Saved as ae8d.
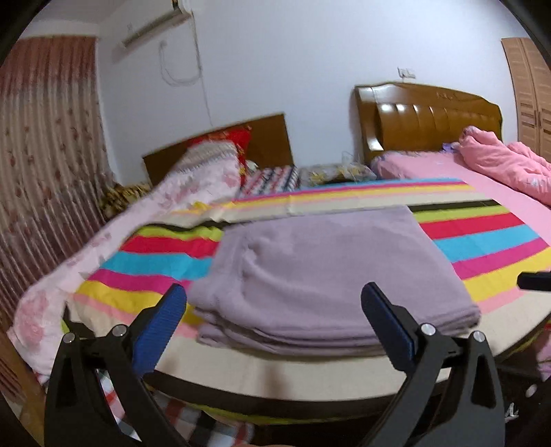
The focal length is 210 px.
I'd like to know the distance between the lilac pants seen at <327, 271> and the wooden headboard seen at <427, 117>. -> about 186.5 centimeters
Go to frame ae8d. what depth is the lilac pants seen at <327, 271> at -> about 23.1 centimeters
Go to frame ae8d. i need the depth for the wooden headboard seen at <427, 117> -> about 125.7 centimeters
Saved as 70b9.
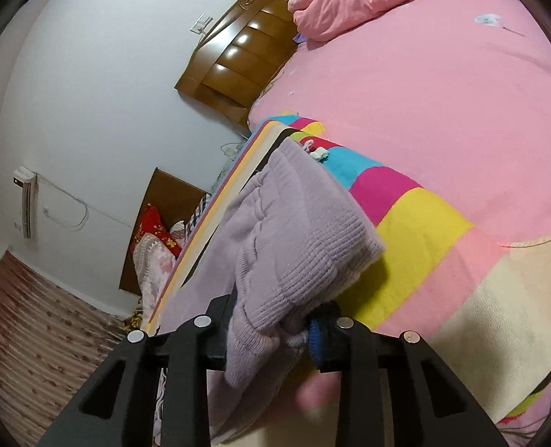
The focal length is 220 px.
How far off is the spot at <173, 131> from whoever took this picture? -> about 146.3 centimeters
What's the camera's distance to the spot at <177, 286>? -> about 52.3 centimeters
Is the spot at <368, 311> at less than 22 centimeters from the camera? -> yes
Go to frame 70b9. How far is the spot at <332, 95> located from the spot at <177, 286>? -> about 62.7 centimeters
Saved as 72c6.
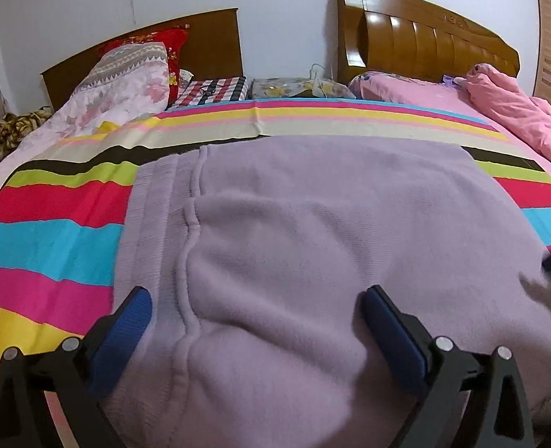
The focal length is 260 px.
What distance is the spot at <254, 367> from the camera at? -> about 7.7 centimeters
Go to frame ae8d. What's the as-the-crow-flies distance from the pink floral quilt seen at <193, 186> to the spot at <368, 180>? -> about 116.6 centimeters
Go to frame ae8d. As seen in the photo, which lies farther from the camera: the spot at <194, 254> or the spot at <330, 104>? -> the spot at <330, 104>
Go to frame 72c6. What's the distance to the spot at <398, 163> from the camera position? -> about 16.1 centimeters
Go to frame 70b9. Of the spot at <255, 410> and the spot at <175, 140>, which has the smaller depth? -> the spot at <255, 410>
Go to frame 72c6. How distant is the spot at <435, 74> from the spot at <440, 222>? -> about 182.1 centimeters
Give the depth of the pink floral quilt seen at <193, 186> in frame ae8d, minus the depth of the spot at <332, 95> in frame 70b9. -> 84.4 centimeters
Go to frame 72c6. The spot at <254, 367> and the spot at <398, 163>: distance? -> about 15.4 centimeters
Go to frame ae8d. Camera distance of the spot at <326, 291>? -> about 20.9 centimeters
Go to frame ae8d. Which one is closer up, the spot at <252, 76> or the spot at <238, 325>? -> the spot at <238, 325>
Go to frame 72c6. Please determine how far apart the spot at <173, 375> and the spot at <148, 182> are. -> about 12.3 centimeters
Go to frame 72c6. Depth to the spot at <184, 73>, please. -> about 122.0 centimeters
